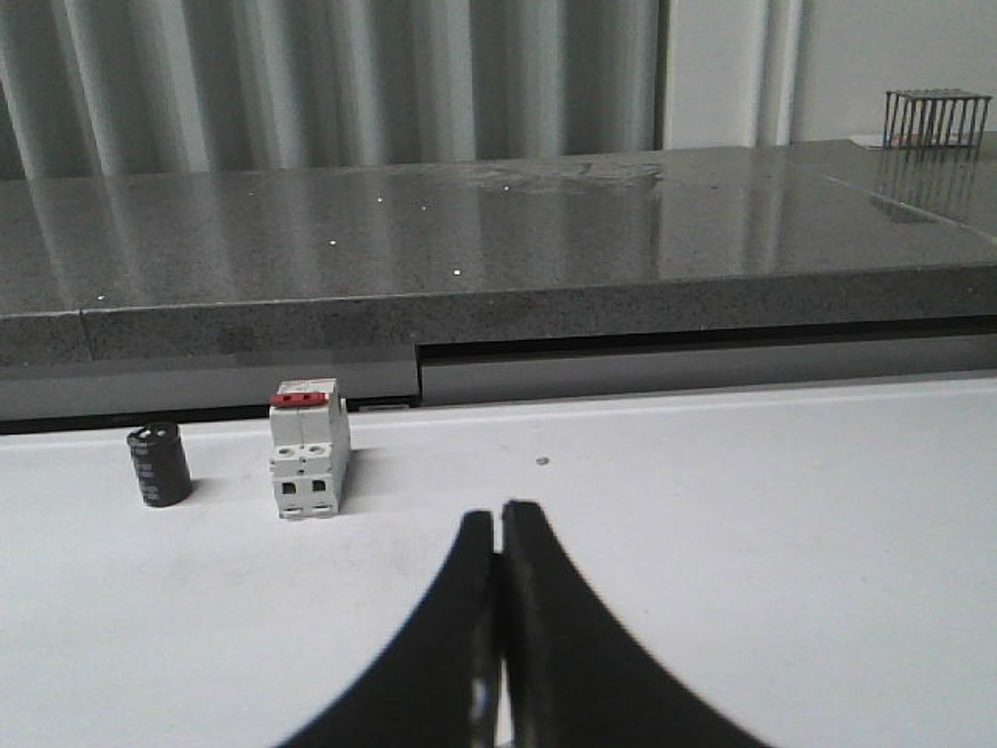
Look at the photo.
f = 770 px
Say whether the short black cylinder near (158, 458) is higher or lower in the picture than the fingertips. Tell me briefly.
The short black cylinder near (158, 458) is higher in the picture.
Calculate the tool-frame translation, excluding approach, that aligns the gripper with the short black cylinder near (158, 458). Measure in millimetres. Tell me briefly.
It's 210 millimeters left and 153 millimeters down.
